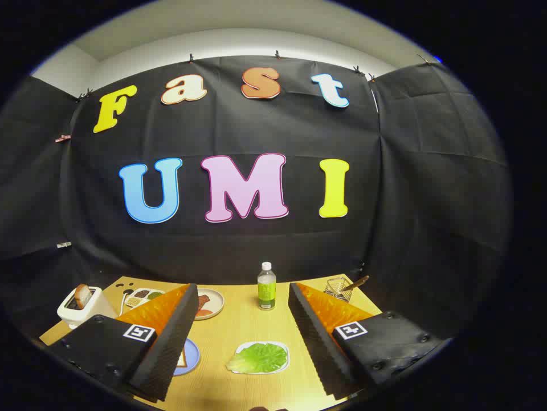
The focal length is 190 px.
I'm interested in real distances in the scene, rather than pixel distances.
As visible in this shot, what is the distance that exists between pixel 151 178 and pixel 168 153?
14.8 cm

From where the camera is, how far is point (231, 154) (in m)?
0.751

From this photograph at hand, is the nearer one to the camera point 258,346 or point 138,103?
point 258,346

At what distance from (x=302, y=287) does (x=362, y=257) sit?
0.938 m

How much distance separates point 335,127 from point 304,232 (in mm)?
608

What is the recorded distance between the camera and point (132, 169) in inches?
26.37

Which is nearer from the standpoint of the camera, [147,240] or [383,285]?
[147,240]

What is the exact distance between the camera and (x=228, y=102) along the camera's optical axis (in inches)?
28.73

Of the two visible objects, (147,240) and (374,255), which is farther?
(374,255)

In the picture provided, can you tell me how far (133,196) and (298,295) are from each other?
2.869ft

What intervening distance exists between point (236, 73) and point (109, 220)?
1090 mm

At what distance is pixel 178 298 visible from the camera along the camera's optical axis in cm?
10.2

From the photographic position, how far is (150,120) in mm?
669

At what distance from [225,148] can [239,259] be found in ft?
1.824

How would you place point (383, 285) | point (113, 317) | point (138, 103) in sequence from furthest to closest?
point (383, 285) > point (138, 103) > point (113, 317)

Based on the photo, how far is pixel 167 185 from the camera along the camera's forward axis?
0.707 meters

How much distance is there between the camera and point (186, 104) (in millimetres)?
695

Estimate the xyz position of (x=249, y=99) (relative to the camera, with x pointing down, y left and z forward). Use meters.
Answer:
(-0.574, 0.092, 0.746)

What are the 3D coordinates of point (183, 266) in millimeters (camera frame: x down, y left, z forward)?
(322, 409, 745)

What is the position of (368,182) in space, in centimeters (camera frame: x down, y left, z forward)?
(-13.6, -49.5, 87.6)

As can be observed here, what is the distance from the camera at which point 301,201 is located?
2.677ft

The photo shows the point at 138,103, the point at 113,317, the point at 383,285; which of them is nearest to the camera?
the point at 113,317

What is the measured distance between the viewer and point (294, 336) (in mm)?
404
